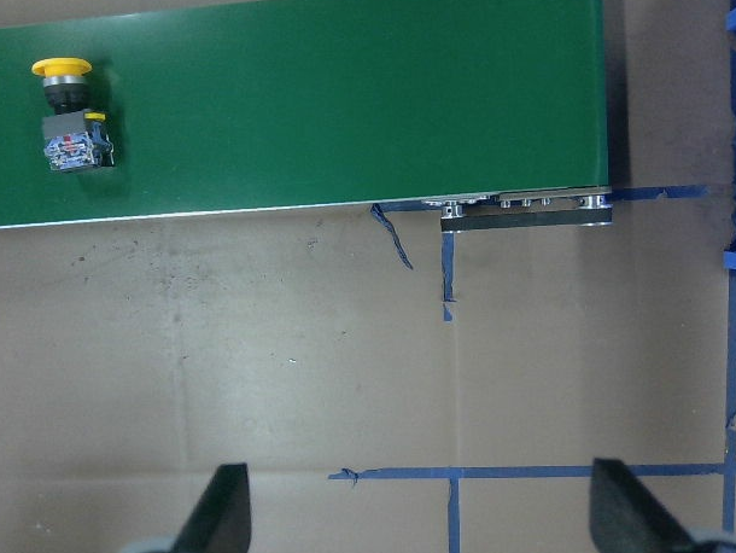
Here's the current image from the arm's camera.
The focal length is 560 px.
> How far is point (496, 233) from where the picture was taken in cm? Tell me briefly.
I'd estimate 47.8 centimeters.
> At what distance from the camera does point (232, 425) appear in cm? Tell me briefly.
Depth: 51.7 centimeters.
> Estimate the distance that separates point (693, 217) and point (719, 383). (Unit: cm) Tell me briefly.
Roughly 14.4 centimeters.
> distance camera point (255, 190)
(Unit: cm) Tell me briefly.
Approximately 41.8 centimeters.
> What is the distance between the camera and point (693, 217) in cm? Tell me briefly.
About 46.2 centimeters.
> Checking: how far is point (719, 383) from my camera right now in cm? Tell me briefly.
Depth: 47.5 centimeters.
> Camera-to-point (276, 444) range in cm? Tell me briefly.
Maybe 51.6 centimeters.
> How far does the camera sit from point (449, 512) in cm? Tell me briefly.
Looks like 50.8 centimeters.
